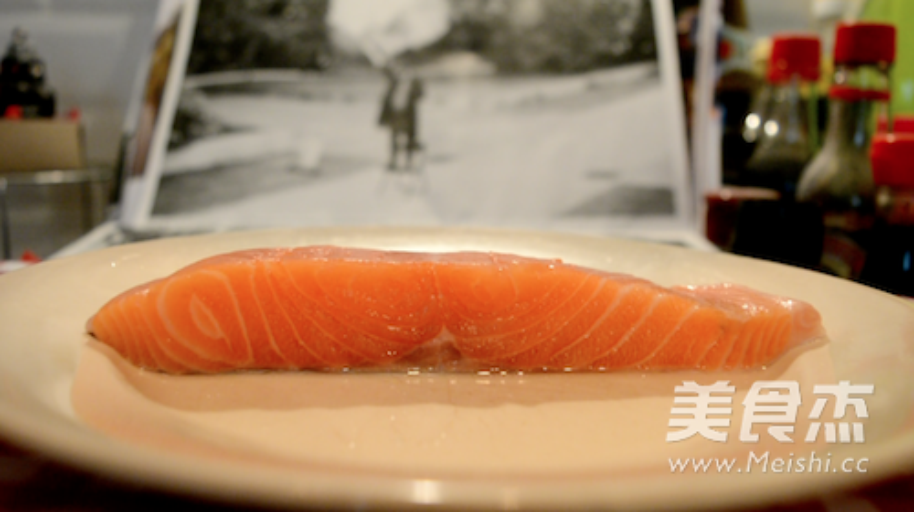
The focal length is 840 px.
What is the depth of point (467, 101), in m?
0.496
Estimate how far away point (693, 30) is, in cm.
50.0
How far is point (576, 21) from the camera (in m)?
0.500
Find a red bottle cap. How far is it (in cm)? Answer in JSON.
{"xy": [794, 57], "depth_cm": 40.2}
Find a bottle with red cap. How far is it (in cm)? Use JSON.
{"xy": [850, 145], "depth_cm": 37.4}
